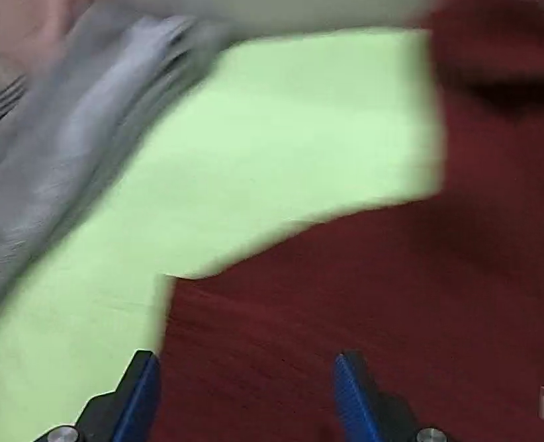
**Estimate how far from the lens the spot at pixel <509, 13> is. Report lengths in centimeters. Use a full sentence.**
Along the camera's viewing axis, the spot at pixel <509, 13> is 22.2 centimeters out.

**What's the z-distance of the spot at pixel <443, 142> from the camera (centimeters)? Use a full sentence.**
The camera is separated from the spot at pixel <443, 142> by 21.9 centimeters.

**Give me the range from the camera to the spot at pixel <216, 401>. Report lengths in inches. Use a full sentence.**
The range from the camera to the spot at pixel <216, 401> is 7.8 inches.

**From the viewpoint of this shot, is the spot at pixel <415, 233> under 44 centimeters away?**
Yes.

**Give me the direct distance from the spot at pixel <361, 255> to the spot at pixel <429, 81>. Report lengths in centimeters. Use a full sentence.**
The actual distance between the spot at pixel <361, 255> and the spot at pixel <429, 81> is close to 13.8 centimeters.

